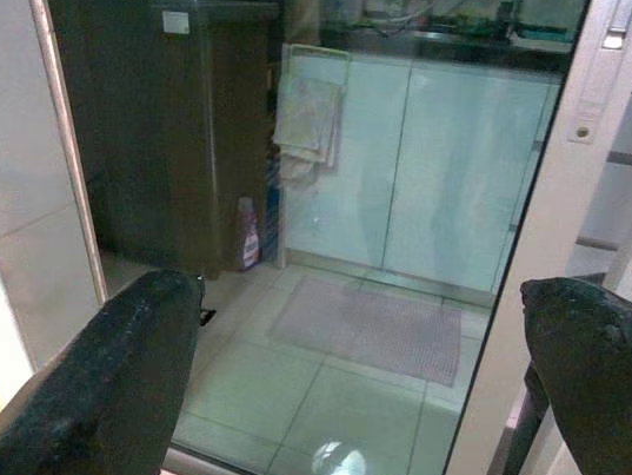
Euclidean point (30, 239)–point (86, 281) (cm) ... 14
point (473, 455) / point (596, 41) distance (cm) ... 57
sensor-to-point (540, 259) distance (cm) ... 49
